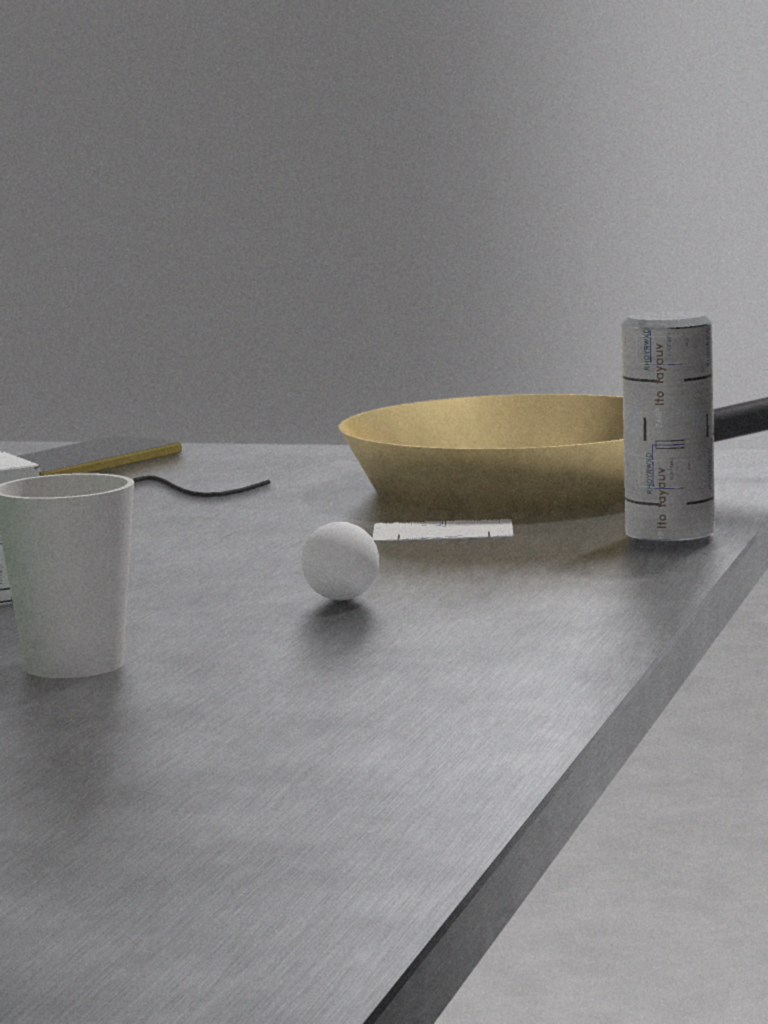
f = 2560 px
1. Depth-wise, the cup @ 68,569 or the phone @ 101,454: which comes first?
The cup
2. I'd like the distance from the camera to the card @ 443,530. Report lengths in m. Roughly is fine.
1.6 m
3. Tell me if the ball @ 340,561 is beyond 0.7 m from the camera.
Yes
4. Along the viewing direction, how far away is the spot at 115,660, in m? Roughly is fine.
1.3 m
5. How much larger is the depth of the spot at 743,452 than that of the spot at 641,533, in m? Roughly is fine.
0.3 m
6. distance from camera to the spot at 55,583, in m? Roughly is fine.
1.2 m
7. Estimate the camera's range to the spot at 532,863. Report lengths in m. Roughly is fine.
1.0 m
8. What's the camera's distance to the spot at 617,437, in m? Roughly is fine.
1.8 m
